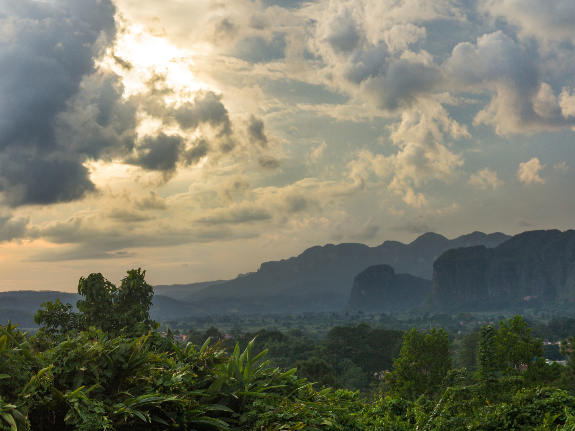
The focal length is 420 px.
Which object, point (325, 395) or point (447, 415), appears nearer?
point (325, 395)

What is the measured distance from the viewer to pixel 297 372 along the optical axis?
43514 millimetres

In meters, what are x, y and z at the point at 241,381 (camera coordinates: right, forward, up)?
(-0.64, 5.93, -2.32)

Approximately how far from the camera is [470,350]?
60103 millimetres

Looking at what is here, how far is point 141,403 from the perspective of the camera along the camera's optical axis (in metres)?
4.87

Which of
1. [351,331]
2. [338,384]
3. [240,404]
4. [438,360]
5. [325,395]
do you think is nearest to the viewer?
[240,404]

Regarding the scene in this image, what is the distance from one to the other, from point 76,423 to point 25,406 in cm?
57

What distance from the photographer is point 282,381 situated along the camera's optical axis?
652cm

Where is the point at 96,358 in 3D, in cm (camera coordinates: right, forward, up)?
(-240, 535, -181)

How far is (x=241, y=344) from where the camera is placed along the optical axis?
6120 centimetres

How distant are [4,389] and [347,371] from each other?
54.6 m

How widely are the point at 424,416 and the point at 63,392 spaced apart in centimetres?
613

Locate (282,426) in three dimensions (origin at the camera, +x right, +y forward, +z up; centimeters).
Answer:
(-6, 508, -254)

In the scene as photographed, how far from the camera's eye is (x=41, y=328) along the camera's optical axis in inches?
456

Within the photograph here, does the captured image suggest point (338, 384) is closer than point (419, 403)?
No

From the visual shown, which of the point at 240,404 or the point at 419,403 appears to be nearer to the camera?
the point at 240,404

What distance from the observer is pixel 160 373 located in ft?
18.2

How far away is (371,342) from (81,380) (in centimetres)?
6426

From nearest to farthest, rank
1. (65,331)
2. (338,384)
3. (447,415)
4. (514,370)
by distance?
(447,415), (65,331), (514,370), (338,384)

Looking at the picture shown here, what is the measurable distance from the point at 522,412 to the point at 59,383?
8.77 metres

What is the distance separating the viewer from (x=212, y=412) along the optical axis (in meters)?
5.53

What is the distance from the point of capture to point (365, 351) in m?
63.3

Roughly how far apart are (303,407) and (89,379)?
8.98 ft
